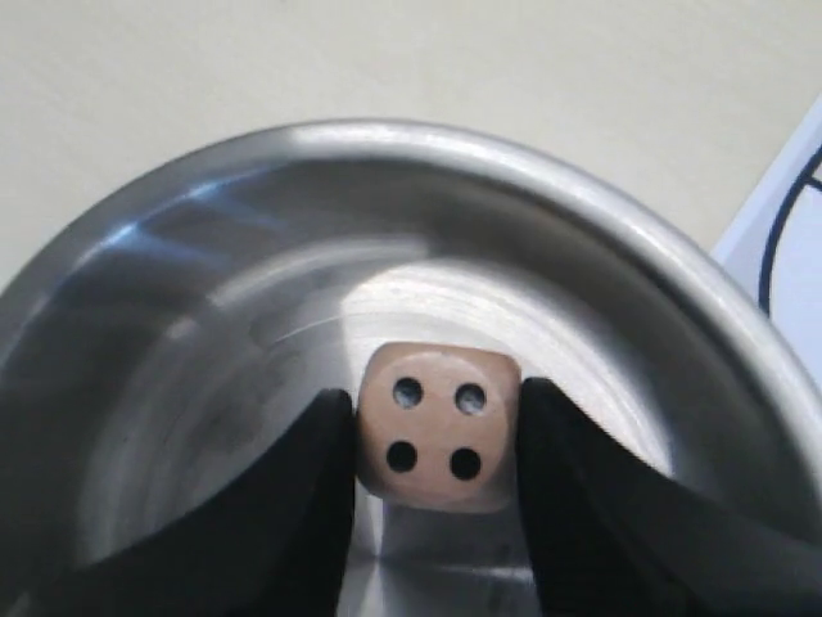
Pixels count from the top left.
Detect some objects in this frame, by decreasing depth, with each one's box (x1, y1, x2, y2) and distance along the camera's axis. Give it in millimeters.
metal bowl: [0, 122, 822, 616], 161 mm
white paper: [713, 96, 822, 386], 150 mm

